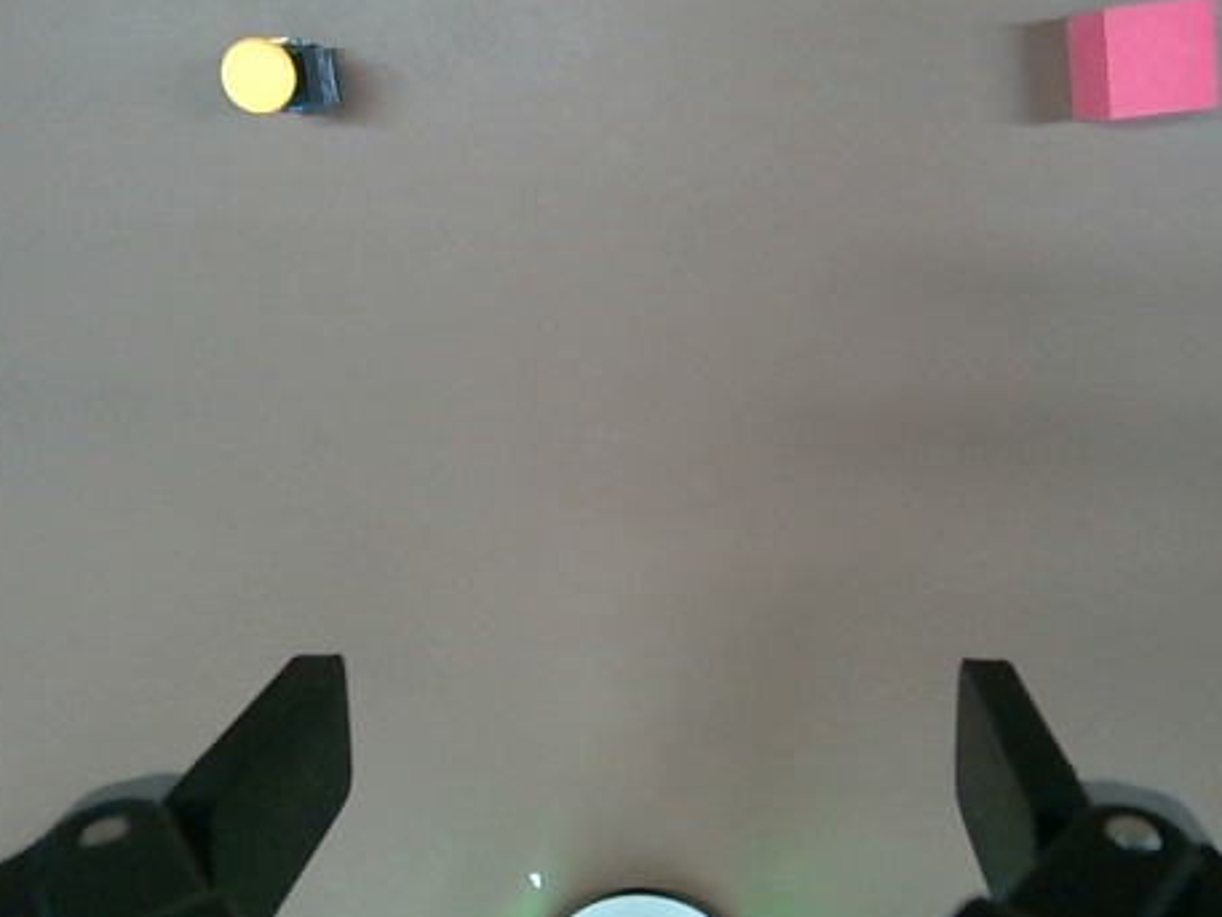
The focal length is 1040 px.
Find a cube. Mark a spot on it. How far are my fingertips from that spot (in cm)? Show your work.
Where the fingertips would meet: pixel (651, 718), depth ≈ 16.4 cm
Cube: pixel (1145, 60), depth ≈ 55.1 cm
Ahead = object depth − fingertip depth = 55.1 − 16.4 = 38.7 cm
Right of the fingertips ≈ 23.9 cm
Down from the fingertips ≈ -20.5 cm
Total distance = √(ahead² + right² + down²) = √(38.7² + 23.9² + (-20.5)²) = 49.9 cm
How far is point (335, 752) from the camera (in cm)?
14.9
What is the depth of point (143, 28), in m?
0.606
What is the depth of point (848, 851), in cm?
71.8
